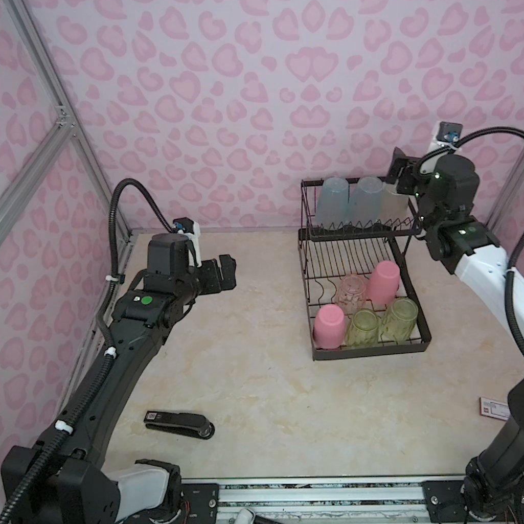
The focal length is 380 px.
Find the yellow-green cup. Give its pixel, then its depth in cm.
(396, 206), 95.0 cm
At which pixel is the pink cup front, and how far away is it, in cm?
(330, 320), 87.6 cm
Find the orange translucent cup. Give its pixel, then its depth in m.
(352, 288), 1.017 m
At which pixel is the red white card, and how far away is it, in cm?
(500, 410), 85.8 cm
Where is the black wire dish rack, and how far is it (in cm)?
(362, 287), 103.9 cm
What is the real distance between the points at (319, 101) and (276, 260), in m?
0.462
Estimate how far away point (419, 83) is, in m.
0.921
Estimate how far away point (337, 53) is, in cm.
87.1
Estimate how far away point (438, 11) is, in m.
0.809
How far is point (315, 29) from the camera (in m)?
0.833
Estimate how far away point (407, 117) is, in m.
0.980
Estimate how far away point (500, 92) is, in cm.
93.5
